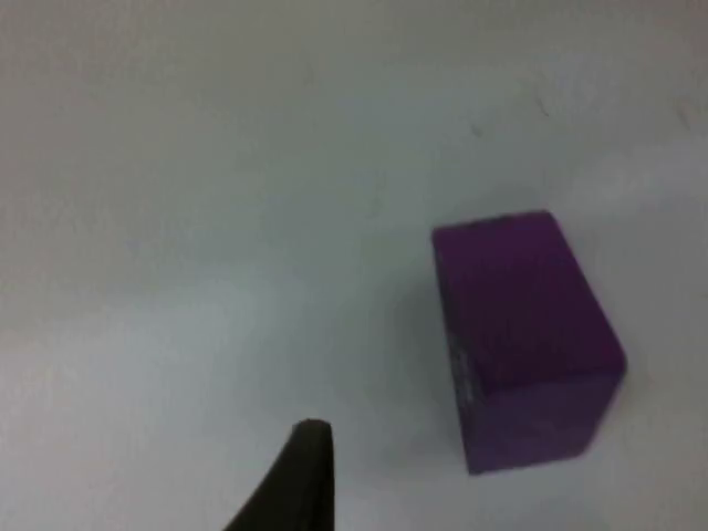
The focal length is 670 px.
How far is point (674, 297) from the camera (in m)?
0.168
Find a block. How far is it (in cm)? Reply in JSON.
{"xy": [520, 337], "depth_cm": 13.7}
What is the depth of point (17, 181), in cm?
14.7
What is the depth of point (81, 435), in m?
0.154
